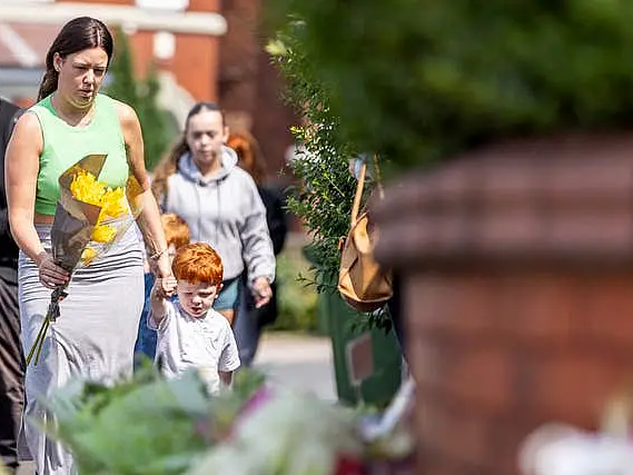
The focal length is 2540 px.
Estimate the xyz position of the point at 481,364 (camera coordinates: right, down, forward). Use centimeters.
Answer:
(24, 18, 364)

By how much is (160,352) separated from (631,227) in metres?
6.84

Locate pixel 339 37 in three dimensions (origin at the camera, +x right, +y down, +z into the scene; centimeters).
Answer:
(4, -31, 388)

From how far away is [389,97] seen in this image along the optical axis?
382 centimetres

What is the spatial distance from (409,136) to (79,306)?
4.77m

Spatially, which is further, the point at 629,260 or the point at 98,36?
the point at 98,36

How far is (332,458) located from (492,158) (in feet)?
2.41

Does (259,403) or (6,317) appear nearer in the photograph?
(259,403)

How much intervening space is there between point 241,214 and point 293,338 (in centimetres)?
1651

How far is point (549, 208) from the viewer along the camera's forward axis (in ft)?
11.0

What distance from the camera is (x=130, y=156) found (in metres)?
9.01

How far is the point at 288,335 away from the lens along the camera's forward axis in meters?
29.7

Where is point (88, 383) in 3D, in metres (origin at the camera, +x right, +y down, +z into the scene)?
(-0.43, 0.27, 4.78)

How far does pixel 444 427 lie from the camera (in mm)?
3822

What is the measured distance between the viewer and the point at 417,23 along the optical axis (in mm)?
3551

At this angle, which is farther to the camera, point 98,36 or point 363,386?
point 363,386

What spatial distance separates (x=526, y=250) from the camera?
3400 mm

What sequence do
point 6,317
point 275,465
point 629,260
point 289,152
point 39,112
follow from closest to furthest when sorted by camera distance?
1. point 629,260
2. point 275,465
3. point 39,112
4. point 6,317
5. point 289,152

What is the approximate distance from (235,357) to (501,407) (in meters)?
6.86

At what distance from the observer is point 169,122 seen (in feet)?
121

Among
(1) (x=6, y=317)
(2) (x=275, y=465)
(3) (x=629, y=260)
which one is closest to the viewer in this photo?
(3) (x=629, y=260)

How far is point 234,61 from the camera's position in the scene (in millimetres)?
45171

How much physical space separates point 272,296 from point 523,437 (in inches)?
386
